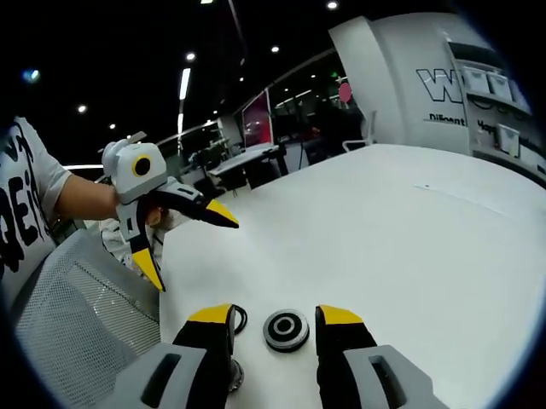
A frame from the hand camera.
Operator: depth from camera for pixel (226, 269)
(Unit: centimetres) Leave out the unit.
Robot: 26.8
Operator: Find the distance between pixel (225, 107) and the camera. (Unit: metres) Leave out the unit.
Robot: 3.886
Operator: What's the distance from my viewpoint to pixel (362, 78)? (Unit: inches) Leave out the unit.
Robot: 56.7
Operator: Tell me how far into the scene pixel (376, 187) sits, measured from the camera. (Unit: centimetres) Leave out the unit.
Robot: 38.4
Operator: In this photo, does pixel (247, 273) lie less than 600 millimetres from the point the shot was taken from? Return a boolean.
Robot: True
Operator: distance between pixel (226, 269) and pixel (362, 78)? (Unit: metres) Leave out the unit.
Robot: 2.297
